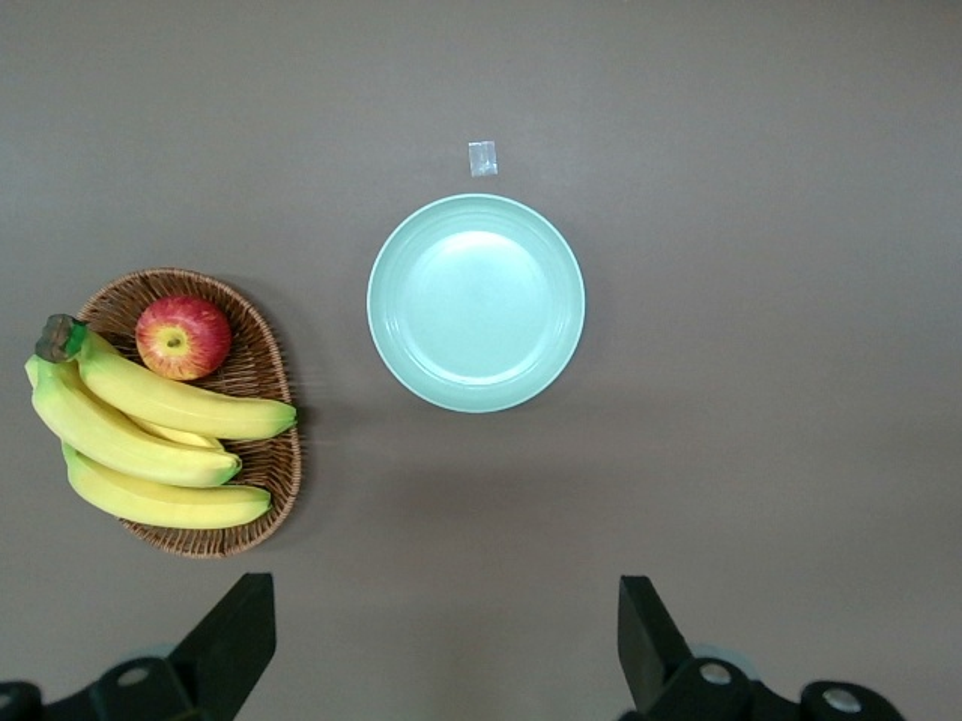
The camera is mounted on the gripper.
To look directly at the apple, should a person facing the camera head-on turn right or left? right
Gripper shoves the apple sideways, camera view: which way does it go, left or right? left
